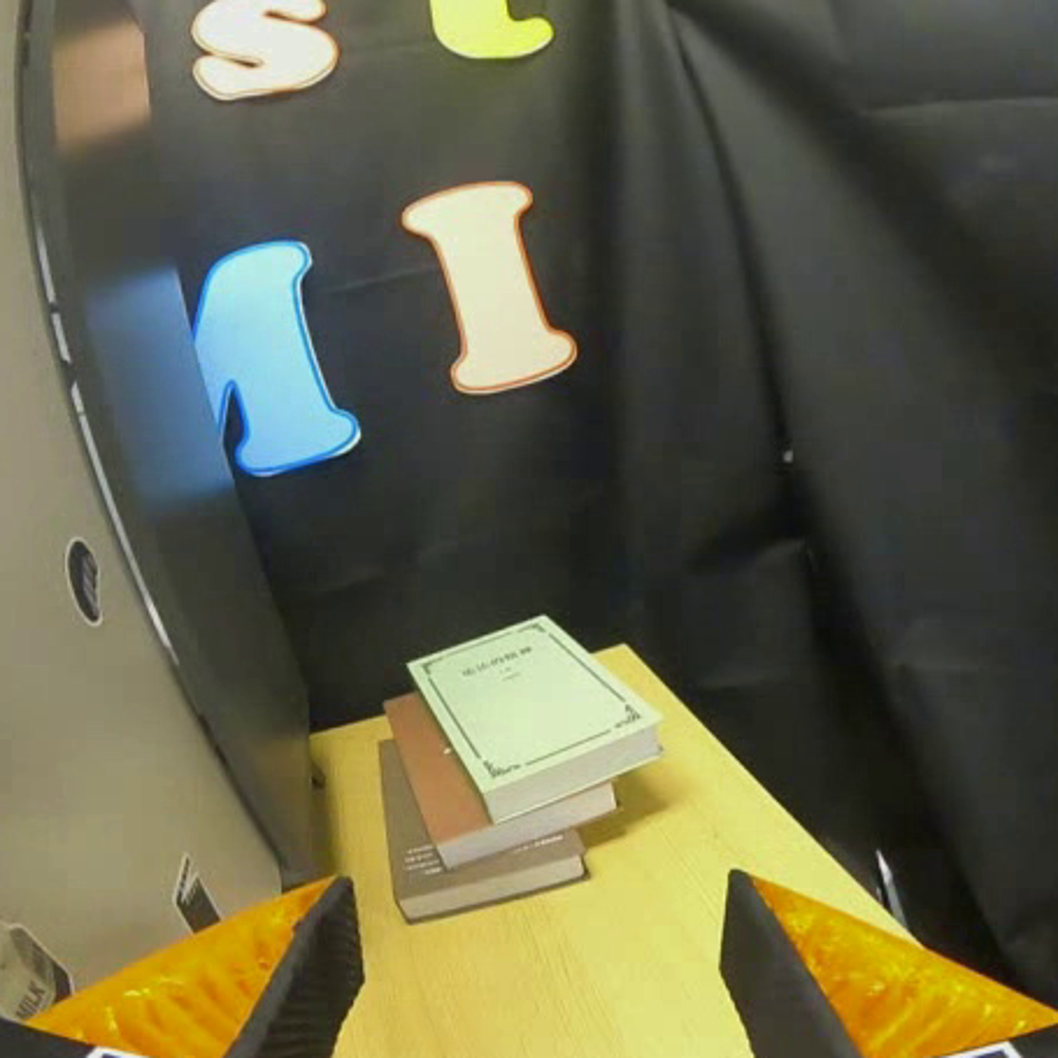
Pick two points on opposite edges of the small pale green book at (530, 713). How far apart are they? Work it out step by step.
Physical span ~ 13.3 cm
Opposite edges: (450, 744), (617, 680)
Span in pixels = sqrt((617 - 450)**2 + (744 - 680)**2) = 179 px
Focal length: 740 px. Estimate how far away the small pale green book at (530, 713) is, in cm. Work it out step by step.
Depth = focal length * physical span / span in pixels = 740 * 13.3 / 179 = 55.0 cm
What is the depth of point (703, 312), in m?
0.730
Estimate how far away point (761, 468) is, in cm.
75.2
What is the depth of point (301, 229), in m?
0.618
